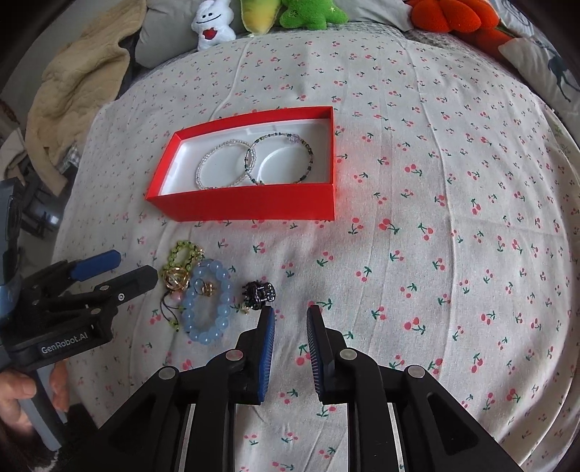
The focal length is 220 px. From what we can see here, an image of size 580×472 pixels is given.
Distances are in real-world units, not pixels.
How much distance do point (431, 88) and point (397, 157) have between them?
0.182 meters

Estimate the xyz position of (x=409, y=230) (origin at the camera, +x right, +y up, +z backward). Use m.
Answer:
(0.102, 0.022, -0.175)

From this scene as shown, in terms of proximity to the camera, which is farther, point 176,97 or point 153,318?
point 176,97

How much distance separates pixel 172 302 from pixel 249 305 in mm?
89

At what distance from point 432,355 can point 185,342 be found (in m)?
0.218

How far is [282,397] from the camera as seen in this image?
148 millimetres

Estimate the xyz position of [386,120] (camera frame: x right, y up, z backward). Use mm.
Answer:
(114, 163, -216)

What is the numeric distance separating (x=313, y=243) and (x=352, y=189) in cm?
6.6

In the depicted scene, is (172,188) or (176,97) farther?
(176,97)

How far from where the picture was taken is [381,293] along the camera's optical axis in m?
0.165

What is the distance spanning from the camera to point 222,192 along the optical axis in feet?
0.545

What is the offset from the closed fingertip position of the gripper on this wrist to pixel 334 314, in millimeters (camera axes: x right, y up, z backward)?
(32, -9, -38)

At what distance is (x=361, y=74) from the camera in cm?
24.0

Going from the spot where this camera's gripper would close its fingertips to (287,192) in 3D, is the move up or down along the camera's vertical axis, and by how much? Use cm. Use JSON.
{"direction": "up", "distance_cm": 8.3}

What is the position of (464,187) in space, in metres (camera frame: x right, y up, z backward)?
(0.181, 0.071, -0.174)

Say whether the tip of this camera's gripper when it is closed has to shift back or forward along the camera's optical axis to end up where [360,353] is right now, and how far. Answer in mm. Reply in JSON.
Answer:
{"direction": "back", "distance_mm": 53}

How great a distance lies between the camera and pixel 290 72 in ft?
0.848

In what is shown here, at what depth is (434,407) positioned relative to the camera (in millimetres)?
50

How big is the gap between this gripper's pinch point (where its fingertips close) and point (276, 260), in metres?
0.071

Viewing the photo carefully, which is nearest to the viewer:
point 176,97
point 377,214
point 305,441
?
point 305,441

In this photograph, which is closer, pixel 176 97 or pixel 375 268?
pixel 375 268

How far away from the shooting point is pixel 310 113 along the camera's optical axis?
0.585ft

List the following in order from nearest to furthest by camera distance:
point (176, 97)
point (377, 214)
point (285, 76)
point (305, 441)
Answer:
point (305, 441) < point (377, 214) < point (285, 76) < point (176, 97)

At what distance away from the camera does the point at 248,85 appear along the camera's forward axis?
0.279 metres

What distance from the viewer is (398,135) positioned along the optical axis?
0.203 meters

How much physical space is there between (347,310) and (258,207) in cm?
11.2

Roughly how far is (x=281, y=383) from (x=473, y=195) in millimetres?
257
